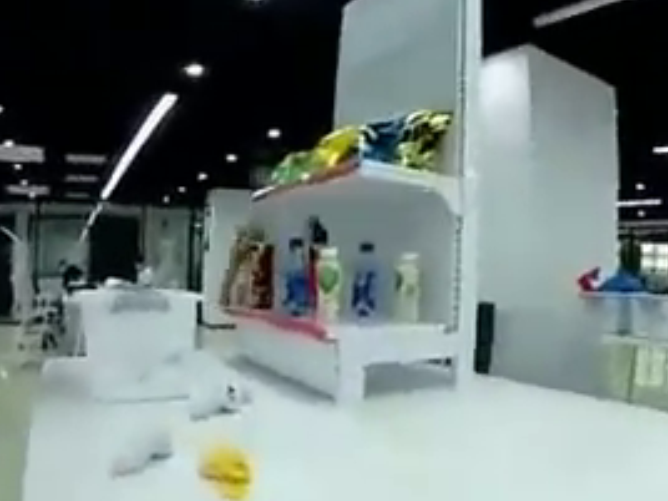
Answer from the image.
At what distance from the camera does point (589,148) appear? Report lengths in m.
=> 3.239 meters or so.
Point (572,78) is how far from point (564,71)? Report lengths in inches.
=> ~3.3 inches
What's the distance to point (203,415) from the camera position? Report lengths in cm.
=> Close to 98.6 centimeters.
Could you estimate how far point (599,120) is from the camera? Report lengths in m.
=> It's roughly 3.361 meters from the lens.
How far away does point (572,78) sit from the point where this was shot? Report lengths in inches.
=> It's roughly 126.2 inches from the lens.
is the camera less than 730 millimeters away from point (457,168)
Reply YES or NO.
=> NO.
